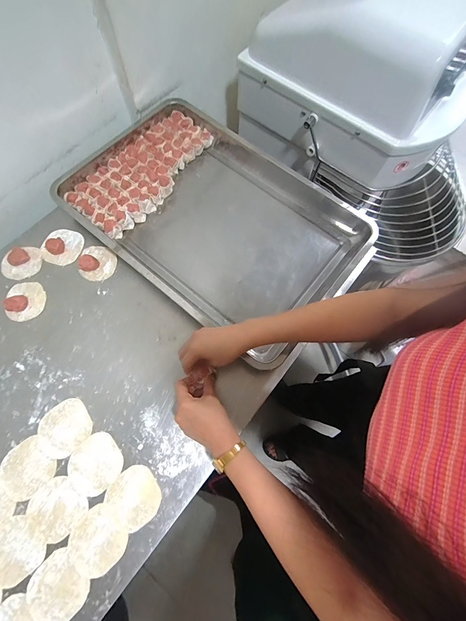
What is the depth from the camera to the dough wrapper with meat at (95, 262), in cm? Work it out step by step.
Edges: (77, 264), (117, 264)
Physical size across the line of sight ~ 8.1 cm
Size in the image = 117 - 77 = 40 px
Focal length ~ 270 px
Depth = focal length * physical size / size in the image = 270 * 8.1 / 40 = 54.7 cm
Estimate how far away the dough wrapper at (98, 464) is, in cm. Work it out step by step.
Edges: (113, 439), (71, 482)
Physical size across the line of sight ~ 9.8 cm
Size in the image = sqrt((113 - 71)**2 + (482 - 439)**2) = 60 px
Depth = focal length * physical size / size in the image = 270 * 9.8 / 60 = 44.1 cm
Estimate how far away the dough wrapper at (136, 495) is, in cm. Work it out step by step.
Edges: (104, 503), (148, 467)
Physical size across the line of sight ~ 8.8 cm
Size in the image = sqrt((148 - 104)**2 + (503 - 467)**2) = 57 px
Depth = focal length * physical size / size in the image = 270 * 8.8 / 57 = 41.7 cm
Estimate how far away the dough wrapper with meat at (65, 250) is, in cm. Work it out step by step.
Edges: (40, 248), (83, 248)
Physical size across the line of sight ~ 8.9 cm
Size in the image = 83 - 40 = 43 px
Depth = focal length * physical size / size in the image = 270 * 8.9 / 43 = 55.9 cm
